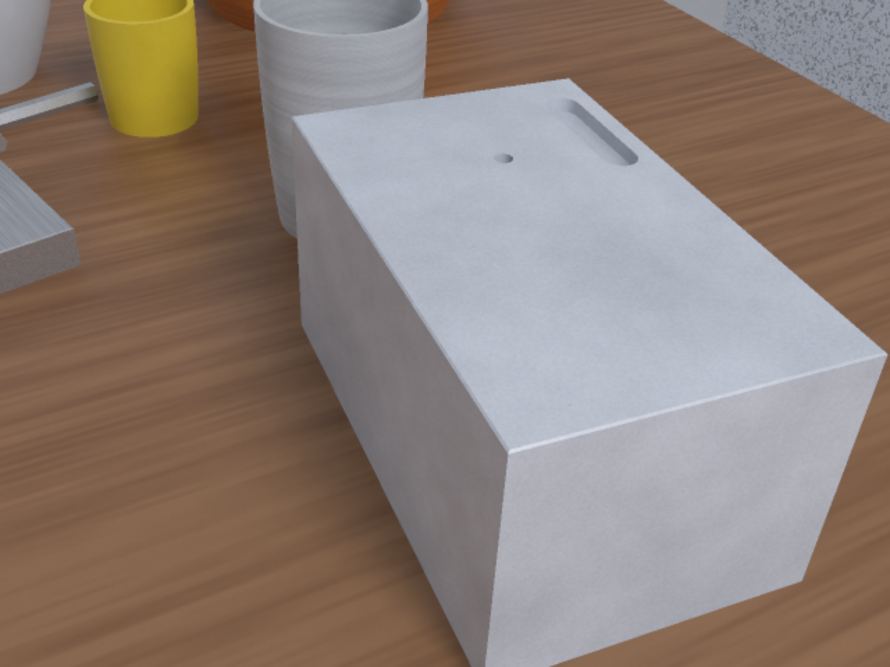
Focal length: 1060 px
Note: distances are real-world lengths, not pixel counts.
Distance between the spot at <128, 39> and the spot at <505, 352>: 264 millimetres
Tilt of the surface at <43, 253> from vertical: 0 deg
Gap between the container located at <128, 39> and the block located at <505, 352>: 142 millimetres
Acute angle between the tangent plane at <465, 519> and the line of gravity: 0 deg
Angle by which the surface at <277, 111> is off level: 88 deg
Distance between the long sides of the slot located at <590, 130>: 10 millimetres
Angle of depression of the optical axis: 37 deg
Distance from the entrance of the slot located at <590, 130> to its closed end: 4 millimetres
